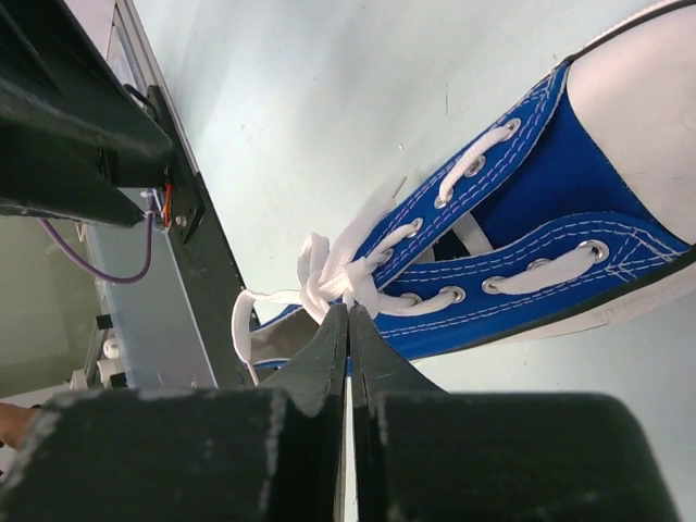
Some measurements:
Q: What's the distance from my viewpoint to pixel column 189, row 248?
[a] 0.484 meters [b] 1.024 meters [c] 4.570 meters [d] 2.163 meters
A: a
Q: Has pixel column 600, row 49 got more than 0.09 meters of space between it and the camera?
[a] Yes [b] No
A: a
Q: What's the distance to pixel column 491, row 22 from the camera position?
[a] 0.056 meters [b] 0.105 meters [c] 0.195 meters [d] 0.364 meters
A: c
Q: Does pixel column 630, row 394 or pixel column 47, row 298 sit farther from the camera?
[a] pixel column 47, row 298 [b] pixel column 630, row 394
A: a
Q: Does pixel column 424, row 313 sit beyond the 0.09 meters mark from the camera?
[a] No [b] Yes
A: b
Q: Is pixel column 346, row 289 less than 0.084 meters away from where the picture was taken?
[a] Yes [b] No
A: b
